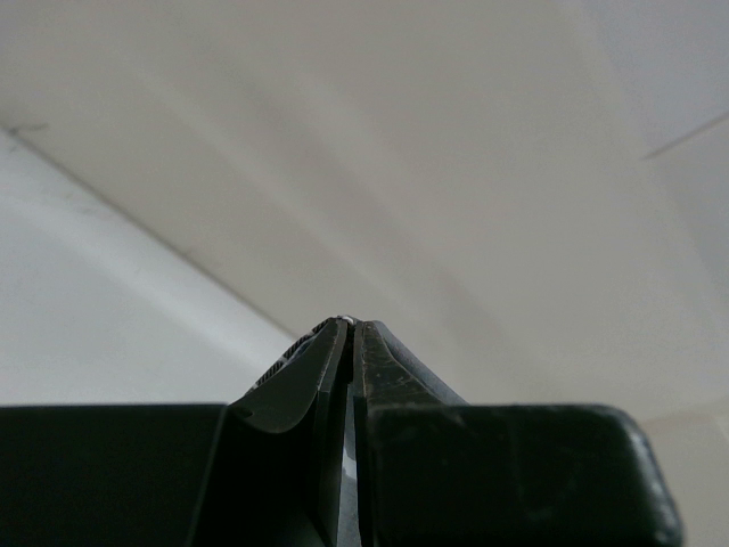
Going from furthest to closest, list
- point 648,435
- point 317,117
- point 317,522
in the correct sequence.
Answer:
point 648,435 → point 317,117 → point 317,522

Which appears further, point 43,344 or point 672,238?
point 672,238

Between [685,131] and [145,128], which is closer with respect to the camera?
[685,131]

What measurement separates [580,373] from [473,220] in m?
0.362

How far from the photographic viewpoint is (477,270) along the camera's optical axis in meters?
0.602

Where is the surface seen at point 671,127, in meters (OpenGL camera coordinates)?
(0.311, 0.156, -0.451)

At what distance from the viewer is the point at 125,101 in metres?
0.487

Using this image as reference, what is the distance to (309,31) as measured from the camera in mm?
422

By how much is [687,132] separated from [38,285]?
27.67 inches

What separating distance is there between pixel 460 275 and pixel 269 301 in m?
0.289

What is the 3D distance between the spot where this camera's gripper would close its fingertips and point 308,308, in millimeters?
542

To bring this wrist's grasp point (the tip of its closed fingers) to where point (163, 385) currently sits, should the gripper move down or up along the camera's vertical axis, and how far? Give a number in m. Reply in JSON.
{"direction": "down", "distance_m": 0.108}

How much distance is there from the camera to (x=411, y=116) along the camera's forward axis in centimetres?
46.8

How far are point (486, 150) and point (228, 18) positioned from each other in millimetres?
292

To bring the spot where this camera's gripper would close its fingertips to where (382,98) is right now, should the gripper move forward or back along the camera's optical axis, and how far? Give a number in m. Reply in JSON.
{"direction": "forward", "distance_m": 0.308}

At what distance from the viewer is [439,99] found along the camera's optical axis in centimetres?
45.3

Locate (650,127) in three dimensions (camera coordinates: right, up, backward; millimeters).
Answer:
(291, 157, -453)

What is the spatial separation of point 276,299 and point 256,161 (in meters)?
0.229

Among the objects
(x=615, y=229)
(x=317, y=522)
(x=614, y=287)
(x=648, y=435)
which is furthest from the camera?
(x=648, y=435)

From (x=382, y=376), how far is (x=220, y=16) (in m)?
0.448

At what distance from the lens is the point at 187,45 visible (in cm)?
44.1

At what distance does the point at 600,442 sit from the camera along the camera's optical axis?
3.2 cm

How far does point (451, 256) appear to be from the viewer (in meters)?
0.589

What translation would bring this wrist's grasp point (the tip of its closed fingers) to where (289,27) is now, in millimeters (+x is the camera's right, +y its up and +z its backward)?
(-68, 256, -272)

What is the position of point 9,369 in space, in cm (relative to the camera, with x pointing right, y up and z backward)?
(-34.3, -8.6, -42.2)

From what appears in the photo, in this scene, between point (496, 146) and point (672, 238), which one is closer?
point (496, 146)

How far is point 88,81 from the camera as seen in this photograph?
18.72 inches
